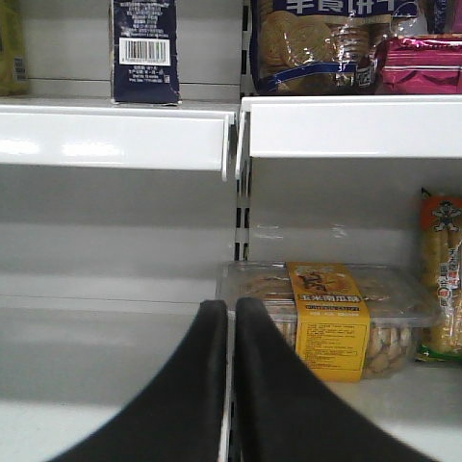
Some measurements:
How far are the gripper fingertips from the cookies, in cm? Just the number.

22.6

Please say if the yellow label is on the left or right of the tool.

right

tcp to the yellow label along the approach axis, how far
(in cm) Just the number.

30.8

